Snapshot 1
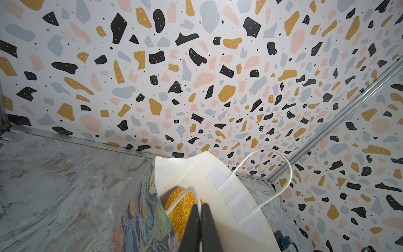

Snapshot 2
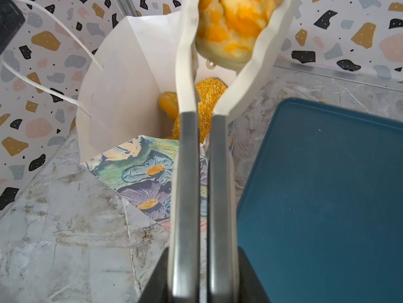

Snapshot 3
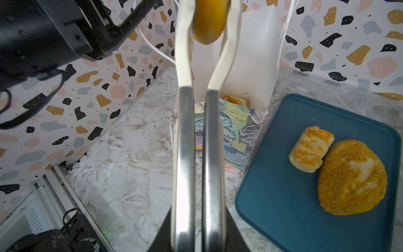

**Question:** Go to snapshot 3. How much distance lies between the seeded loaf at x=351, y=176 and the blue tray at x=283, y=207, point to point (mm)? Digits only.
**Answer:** 143

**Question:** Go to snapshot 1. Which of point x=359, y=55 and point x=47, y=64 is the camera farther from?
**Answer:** point x=359, y=55

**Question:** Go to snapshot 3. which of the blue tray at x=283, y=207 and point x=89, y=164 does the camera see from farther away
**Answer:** point x=89, y=164

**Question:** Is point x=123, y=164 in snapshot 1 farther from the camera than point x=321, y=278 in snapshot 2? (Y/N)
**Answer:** Y.

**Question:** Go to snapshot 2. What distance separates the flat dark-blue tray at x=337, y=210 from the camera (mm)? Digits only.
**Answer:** 373

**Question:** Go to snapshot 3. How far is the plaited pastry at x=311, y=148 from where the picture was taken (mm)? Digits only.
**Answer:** 326

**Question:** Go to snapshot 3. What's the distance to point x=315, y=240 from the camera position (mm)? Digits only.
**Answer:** 288

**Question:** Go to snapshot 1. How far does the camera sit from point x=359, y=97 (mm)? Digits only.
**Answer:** 678

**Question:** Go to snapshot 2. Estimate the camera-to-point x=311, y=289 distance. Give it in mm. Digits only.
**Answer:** 340

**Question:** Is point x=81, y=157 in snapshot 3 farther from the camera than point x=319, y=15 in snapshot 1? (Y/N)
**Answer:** Y.

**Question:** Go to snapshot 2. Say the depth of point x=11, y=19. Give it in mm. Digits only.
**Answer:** 179

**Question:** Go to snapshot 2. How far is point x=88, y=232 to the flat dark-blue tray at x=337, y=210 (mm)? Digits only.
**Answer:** 460

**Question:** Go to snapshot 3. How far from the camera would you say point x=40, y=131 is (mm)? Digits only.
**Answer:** 425

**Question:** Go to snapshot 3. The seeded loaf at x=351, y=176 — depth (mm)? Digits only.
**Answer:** 280

